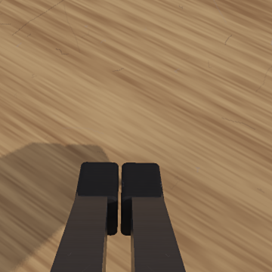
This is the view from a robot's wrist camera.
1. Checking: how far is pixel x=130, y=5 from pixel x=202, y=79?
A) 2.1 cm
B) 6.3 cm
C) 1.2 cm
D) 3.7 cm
D
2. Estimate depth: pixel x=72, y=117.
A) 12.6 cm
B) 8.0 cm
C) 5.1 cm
A
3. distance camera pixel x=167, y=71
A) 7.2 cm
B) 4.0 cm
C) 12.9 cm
C
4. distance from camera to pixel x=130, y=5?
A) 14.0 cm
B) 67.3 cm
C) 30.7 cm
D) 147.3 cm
A
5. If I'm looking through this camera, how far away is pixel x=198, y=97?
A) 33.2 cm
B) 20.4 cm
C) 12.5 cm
C
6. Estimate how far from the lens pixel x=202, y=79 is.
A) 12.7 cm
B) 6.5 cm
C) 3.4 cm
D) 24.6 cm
A
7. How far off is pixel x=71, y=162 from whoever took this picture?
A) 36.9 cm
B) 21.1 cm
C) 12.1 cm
C
